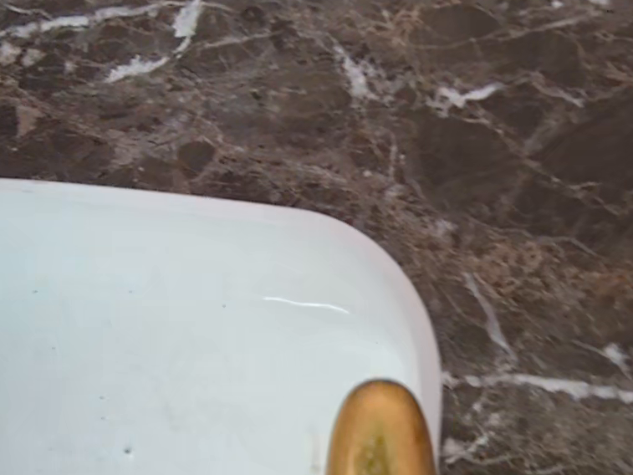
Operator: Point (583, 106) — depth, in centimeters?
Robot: Around 23.3 centimeters
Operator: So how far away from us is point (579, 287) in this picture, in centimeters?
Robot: Around 21.4 centimeters
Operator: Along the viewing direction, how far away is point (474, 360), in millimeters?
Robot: Around 215 millimeters
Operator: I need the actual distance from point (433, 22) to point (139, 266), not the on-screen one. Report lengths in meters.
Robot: Around 0.161 meters
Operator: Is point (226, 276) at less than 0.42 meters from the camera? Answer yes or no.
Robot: Yes
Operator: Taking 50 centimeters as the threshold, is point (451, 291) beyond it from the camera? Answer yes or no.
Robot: No
